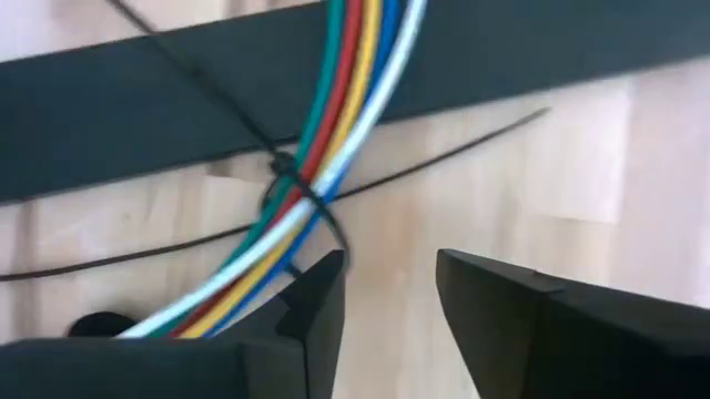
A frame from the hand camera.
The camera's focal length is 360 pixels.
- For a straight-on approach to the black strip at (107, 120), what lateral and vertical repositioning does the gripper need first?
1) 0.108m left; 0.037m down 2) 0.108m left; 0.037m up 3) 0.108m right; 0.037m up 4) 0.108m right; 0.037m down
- 2)
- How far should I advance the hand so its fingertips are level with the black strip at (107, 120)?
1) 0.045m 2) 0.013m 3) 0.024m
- 1)
